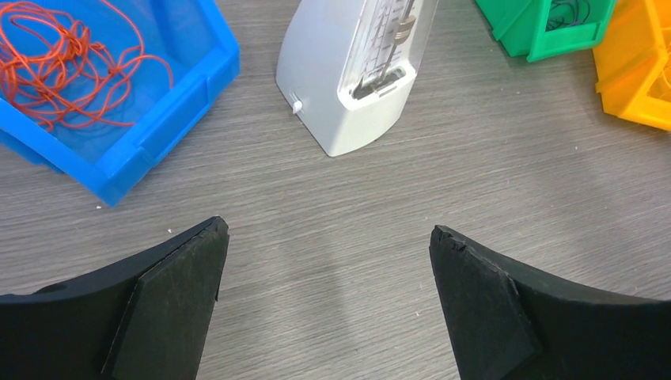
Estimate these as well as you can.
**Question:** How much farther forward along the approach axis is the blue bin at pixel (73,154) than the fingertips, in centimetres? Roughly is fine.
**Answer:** roughly 6 cm

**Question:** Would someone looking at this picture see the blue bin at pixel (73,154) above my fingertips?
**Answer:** yes

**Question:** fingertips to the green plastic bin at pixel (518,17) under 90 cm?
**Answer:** yes

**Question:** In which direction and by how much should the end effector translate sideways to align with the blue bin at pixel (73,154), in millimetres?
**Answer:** 148 mm to the left

